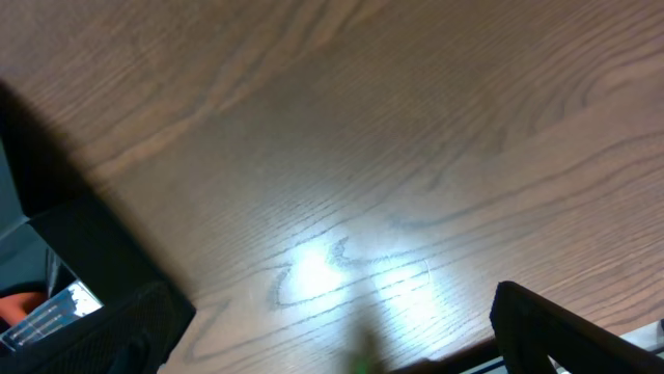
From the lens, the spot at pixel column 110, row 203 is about 37cm away.
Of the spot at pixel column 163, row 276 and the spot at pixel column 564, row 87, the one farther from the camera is the spot at pixel column 163, row 276.
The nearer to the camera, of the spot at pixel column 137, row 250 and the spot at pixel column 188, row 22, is the spot at pixel column 188, row 22.
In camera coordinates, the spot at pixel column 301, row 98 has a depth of 33cm.
